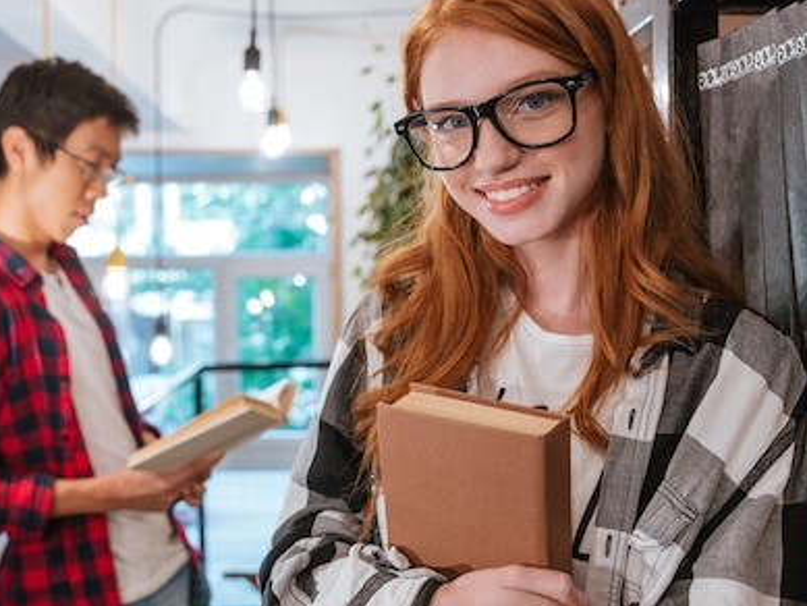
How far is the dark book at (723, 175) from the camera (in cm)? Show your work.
Opposite edges: (715, 38), (729, 272)
Actual size: about 22.4 cm
Apparent size = sqrt((729 - 715)^2 + (272 - 38)^2) = 234 px
Focal length: about 970 px
Distance = focal length * actual size / apparent size = 970 * 22.4 / 234 = 92.9 cm
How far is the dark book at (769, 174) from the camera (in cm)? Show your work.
Opposite edges: (757, 18), (778, 325)
Actual size: about 26.1 cm
Apparent size = sqrt((778 - 757)^2 + (325 - 18)^2) = 308 px
Distance = focal length * actual size / apparent size = 970 * 26.1 / 308 = 82.2 cm
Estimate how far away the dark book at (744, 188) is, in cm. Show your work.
Opposite edges: (735, 30), (757, 308)
Actual size: about 25.0 cm
Apparent size = sqrt((757 - 735)^2 + (308 - 30)^2) = 279 px
Distance = focal length * actual size / apparent size = 970 * 25.0 / 279 = 86.9 cm
